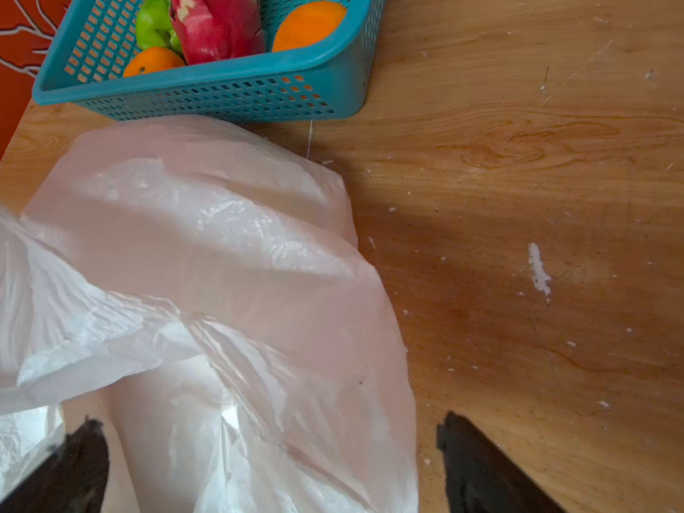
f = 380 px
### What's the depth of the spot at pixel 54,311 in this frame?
15.0 cm

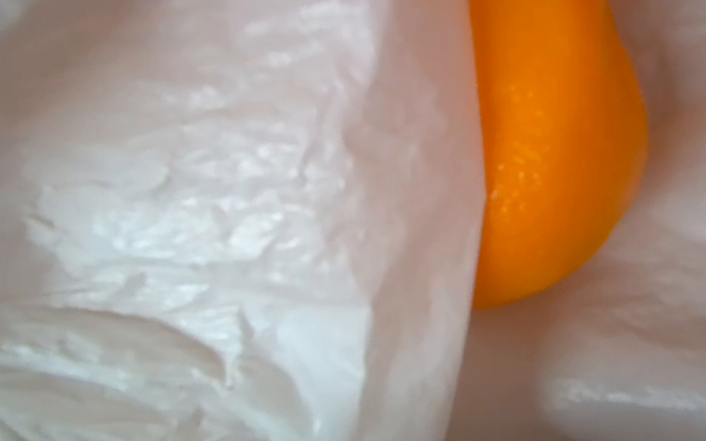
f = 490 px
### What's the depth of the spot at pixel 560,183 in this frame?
7.4 cm

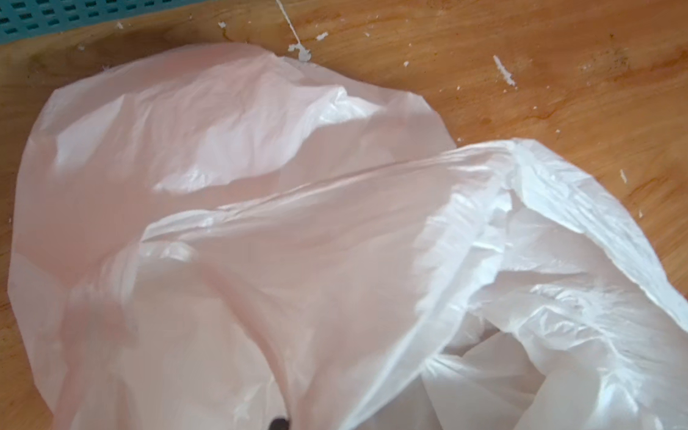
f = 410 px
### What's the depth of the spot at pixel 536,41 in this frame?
37.9 cm

